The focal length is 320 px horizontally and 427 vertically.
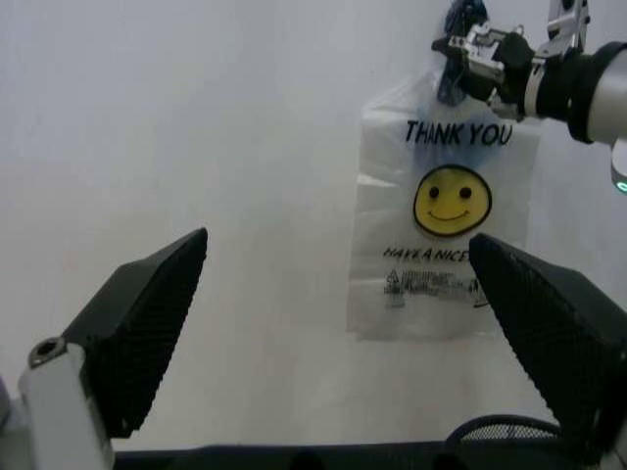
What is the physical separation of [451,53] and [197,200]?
40.0 cm

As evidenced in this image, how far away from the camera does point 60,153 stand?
0.467 metres

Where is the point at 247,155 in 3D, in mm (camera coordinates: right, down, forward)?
(-96, -92, 479)

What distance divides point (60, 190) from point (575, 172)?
81.0 centimetres

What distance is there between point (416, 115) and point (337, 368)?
13.20 inches

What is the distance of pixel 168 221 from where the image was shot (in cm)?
49.2

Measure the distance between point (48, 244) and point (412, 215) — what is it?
0.567 metres

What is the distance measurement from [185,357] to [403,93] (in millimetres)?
473

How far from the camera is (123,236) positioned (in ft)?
1.622

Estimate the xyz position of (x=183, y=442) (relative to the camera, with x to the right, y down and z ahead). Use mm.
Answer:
(-229, 276, 569)

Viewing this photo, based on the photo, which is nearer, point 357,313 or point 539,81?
point 539,81

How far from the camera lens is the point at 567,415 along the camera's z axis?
82 mm

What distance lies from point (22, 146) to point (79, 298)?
186mm

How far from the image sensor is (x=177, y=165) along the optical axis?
0.477m

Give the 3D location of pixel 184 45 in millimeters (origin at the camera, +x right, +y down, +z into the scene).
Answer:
(-178, -203, 446)

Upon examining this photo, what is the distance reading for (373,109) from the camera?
473mm

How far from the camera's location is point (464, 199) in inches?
19.23

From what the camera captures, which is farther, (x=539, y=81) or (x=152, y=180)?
(x=152, y=180)

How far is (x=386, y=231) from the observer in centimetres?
49.9

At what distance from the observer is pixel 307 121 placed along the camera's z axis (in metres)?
0.474

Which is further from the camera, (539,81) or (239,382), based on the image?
(239,382)
